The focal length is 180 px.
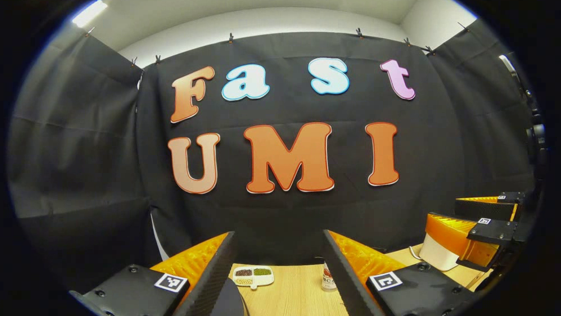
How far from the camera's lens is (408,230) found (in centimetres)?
64.2

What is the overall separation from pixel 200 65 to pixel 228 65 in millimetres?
204

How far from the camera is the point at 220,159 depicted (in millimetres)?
799

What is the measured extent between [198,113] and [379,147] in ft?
2.929

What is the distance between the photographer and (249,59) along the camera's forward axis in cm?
83.1

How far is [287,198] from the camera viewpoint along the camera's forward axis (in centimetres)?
73.4

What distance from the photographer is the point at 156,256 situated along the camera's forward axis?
802 millimetres

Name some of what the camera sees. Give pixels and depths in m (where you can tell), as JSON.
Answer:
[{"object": "bright strip light", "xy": [89, 12]}, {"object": "light wood-grain table", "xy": [291, 306]}, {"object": "black cloth wall", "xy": [286, 216], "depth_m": 0.731}]

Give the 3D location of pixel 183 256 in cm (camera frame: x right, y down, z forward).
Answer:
(-6.5, 7.6, 9.2)

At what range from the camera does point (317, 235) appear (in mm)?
700

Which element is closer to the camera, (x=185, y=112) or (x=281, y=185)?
(x=281, y=185)

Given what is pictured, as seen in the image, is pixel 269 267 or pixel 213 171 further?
pixel 213 171

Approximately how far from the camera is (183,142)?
0.844 m

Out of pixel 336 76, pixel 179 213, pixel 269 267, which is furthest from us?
pixel 179 213

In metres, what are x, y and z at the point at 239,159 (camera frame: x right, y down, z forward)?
(-0.179, 0.008, 0.781)

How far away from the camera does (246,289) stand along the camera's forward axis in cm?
48.4

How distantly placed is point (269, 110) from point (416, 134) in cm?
70.4

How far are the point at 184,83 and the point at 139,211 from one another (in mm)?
900
